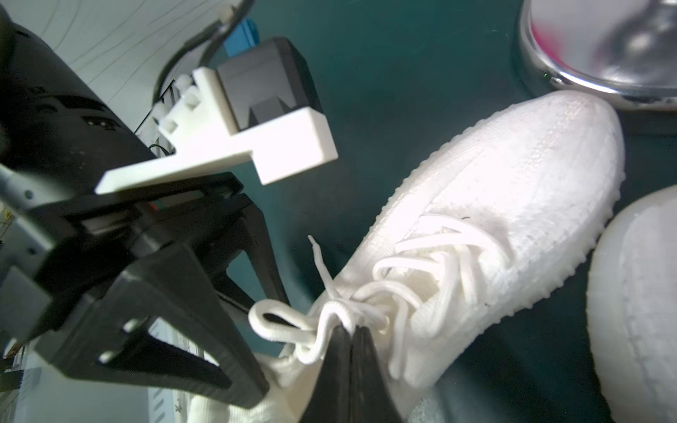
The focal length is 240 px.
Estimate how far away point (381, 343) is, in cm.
8.8
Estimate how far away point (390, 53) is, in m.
0.24
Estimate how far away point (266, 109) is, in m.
0.09
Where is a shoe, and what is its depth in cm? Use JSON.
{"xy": [483, 232], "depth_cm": 9.7}
